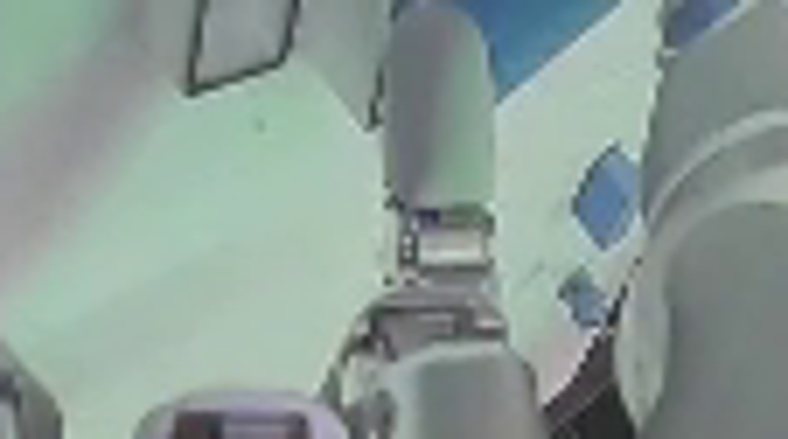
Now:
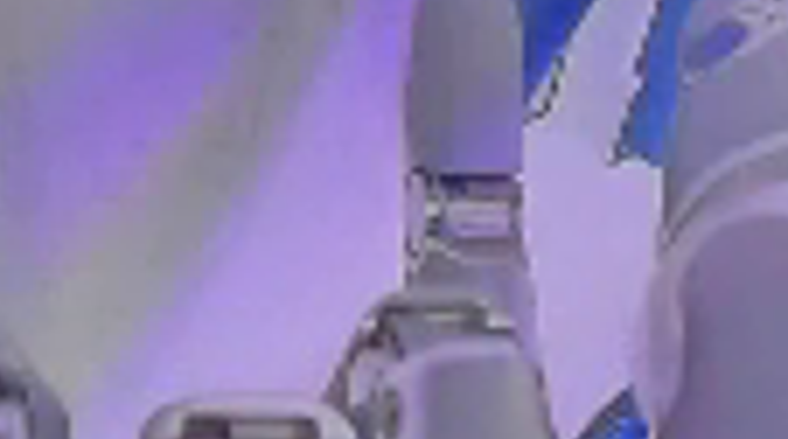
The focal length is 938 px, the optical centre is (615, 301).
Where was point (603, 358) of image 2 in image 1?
hidden
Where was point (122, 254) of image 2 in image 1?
out of view
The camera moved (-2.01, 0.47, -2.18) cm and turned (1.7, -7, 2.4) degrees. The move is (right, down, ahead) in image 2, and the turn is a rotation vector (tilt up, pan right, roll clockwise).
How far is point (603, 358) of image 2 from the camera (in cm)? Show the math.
In image 1: hidden, so can't triangulate
Depth by eye ~ 31.4 cm
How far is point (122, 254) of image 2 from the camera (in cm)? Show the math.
In image 1: out of view, so can't triangulate
Depth by eye ~ 12.5 cm
